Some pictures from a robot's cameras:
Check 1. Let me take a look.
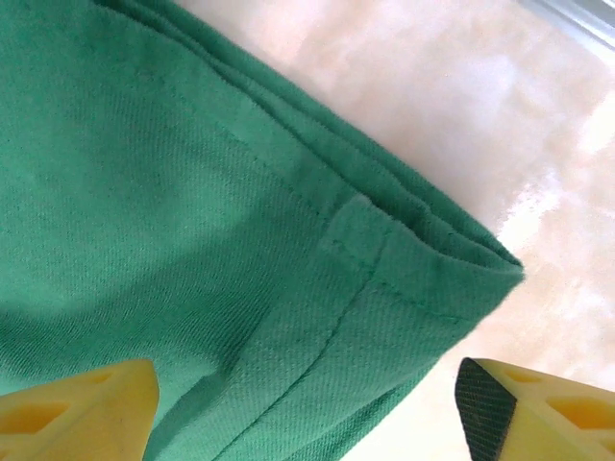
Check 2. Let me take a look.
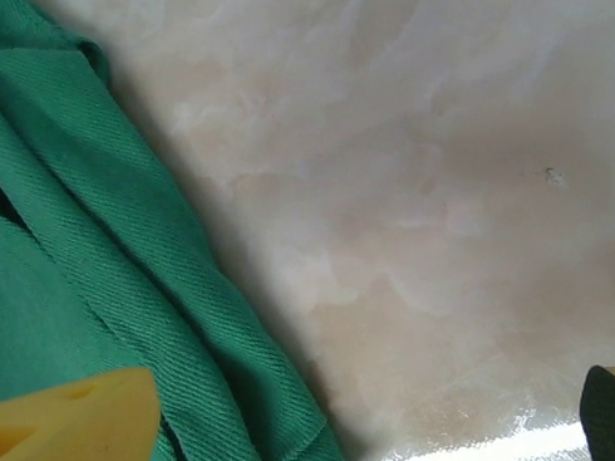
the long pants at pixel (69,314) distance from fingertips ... 5.2 inches
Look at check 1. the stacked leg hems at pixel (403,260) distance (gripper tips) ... 1.5 inches
